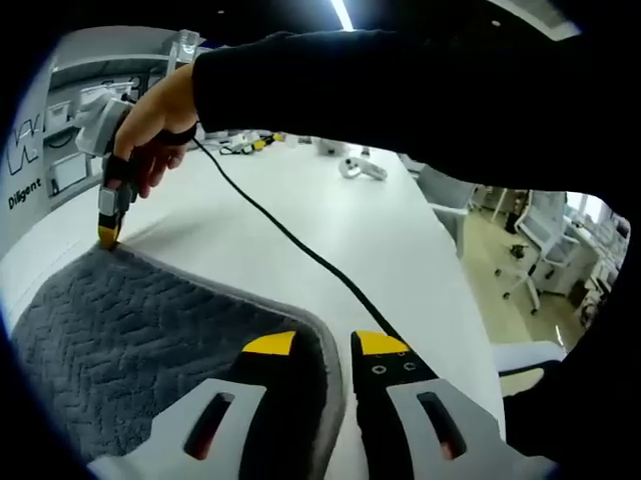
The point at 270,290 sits 6.7 inches from the camera.
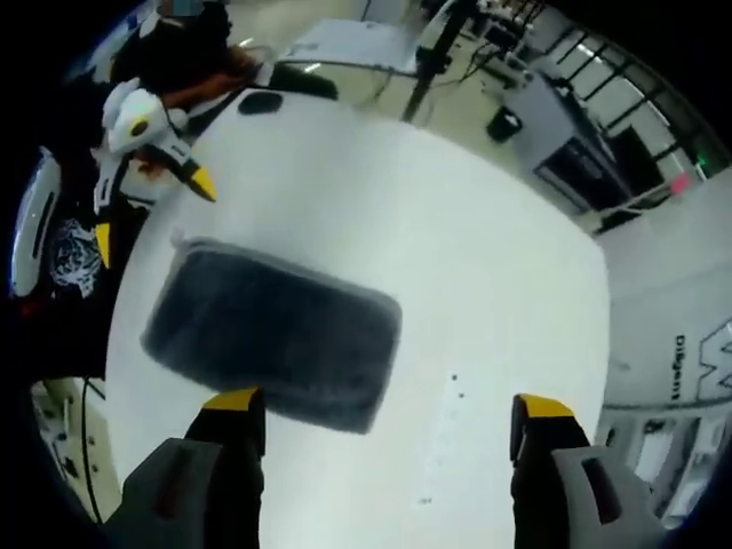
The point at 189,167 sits 7.9 inches from the camera.
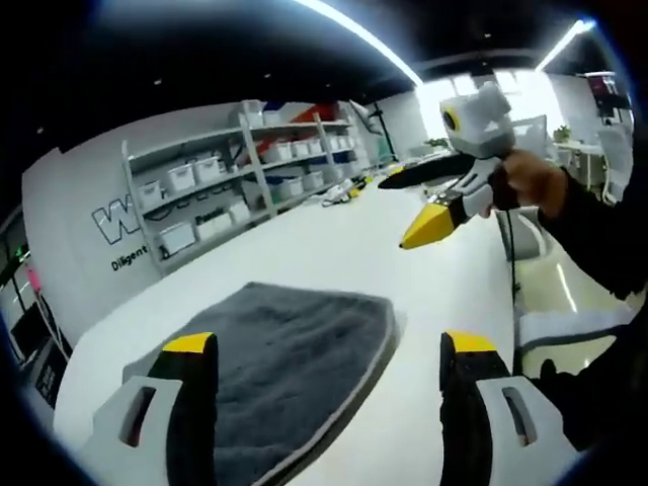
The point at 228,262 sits 27.2 inches from the camera.
